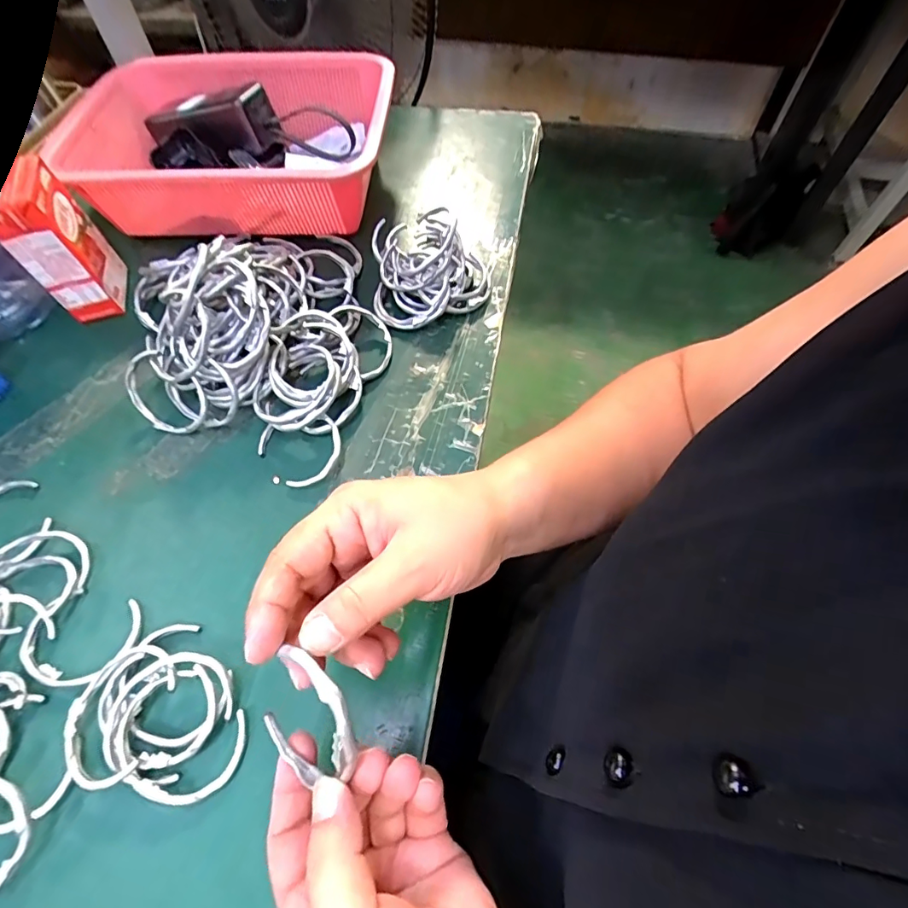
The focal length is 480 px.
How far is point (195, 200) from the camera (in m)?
0.435
